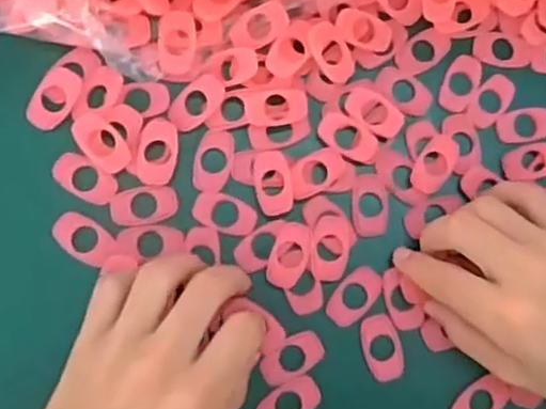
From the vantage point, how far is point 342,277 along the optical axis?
1.209ft

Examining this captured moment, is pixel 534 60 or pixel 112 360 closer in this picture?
pixel 112 360

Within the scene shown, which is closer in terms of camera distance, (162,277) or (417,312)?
(162,277)

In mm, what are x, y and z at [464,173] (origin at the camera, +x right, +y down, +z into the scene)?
(103, -17, 375)

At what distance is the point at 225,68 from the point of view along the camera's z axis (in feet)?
1.24

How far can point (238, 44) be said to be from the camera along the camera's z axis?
374 millimetres

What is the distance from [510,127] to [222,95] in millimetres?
157

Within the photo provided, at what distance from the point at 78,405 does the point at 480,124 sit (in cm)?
23.9

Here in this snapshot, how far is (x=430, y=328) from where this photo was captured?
0.37 metres

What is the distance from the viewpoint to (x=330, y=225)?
0.37 metres

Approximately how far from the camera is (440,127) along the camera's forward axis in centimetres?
38.1

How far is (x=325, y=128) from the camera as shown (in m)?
0.37

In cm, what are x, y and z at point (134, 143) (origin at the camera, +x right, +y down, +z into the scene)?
(-7.0, -3.2, 37.4)

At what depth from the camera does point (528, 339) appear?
0.30 m

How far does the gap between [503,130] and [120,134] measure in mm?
204

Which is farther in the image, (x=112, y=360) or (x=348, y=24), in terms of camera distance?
(x=348, y=24)

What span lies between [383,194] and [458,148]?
0.05 m

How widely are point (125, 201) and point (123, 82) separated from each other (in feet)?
0.20

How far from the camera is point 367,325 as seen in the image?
36.9cm

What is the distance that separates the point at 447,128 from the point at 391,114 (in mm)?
32

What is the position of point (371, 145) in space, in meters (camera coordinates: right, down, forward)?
(0.052, -0.031, 0.373)
